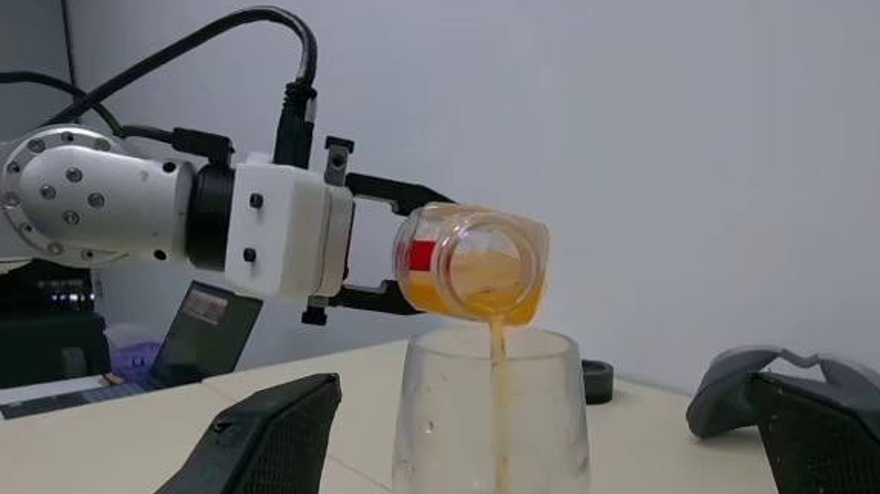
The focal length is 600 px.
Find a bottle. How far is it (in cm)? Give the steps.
Position in the image: (470, 262)
Edge pixels: (393, 249), (544, 275)
Apparent size = sqrt((544 - 393)**2 + (275 - 249)**2) = 153 px
True size ~ 6.0 cm
Depth = focal length * true size / apparent size = 600 * 6.0 / 153 = 23.5 cm
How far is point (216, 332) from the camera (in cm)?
90.7
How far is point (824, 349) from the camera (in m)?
0.57
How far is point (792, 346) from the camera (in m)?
0.59
